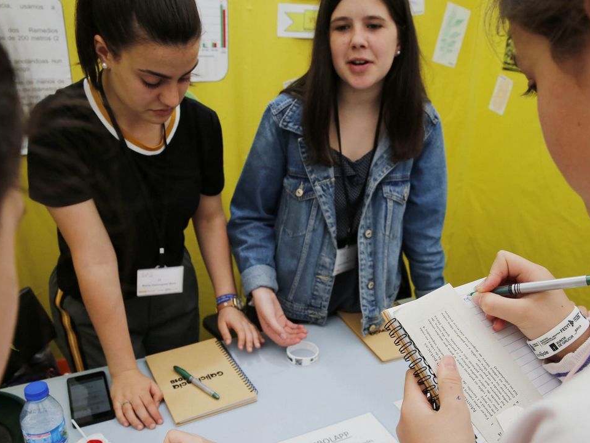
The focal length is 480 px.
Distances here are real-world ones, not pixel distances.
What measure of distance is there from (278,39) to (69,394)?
1.54 metres

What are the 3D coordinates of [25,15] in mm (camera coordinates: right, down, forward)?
(-908, -693, 1652)

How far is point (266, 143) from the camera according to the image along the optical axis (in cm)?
142

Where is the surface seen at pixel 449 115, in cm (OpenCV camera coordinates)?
(82, -56, 255)

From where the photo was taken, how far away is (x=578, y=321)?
847 mm

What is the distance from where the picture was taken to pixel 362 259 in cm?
143

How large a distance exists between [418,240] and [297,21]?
107cm

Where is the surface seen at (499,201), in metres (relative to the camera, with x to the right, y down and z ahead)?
(1.07, -0.10, 2.50)

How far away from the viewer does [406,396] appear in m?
0.77

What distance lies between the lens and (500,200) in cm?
250

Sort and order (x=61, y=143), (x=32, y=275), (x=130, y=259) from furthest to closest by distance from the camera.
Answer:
(x=32, y=275)
(x=130, y=259)
(x=61, y=143)

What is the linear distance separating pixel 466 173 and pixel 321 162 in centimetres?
157

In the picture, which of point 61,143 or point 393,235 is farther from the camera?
point 393,235

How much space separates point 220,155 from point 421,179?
614mm

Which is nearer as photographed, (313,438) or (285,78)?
(313,438)

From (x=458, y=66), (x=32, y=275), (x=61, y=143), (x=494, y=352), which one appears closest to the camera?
(x=494, y=352)

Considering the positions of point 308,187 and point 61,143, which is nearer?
point 61,143

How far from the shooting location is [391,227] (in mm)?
1454

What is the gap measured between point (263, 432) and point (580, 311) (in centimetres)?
66

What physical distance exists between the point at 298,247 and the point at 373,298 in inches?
10.5

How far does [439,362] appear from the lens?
0.77m

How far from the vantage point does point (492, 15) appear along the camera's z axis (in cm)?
72

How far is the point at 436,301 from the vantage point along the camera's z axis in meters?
0.85
